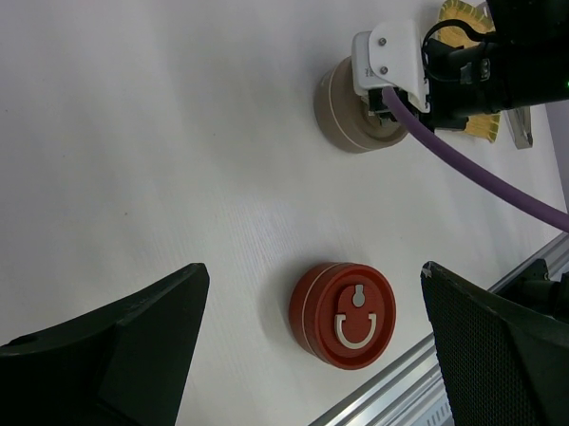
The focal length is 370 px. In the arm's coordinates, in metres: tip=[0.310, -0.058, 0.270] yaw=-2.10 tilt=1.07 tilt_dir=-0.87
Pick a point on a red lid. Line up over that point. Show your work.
Red lid: at (343, 302)
Going straight down, the gripper lands at: (180, 266)
Gap right in the picture: about 0.160 m
Gap up in the picture: about -0.040 m
Picture right, in the arm's axes = (cos(yaw), sin(yaw)) = (cos(-2.10), sin(-2.10)) = (-0.505, -0.863)
Picture up, in the arm's axes = (-sin(yaw), cos(yaw)) = (0.863, -0.505)
Move = gap right * picture right + gap up * picture up = 0.160 * (-0.505, -0.863) + (-0.040) * (0.863, -0.505) = (-0.115, -0.118) m
Target = tip + move = (0.310, -0.058) + (-0.115, -0.118) = (0.195, -0.176) m
Length of the move = sqrt((-0.115)^2 + (-0.118)^2) = 0.165 m
Lined up already (within 0.02 m)? 0.165 >= 0.02, so no
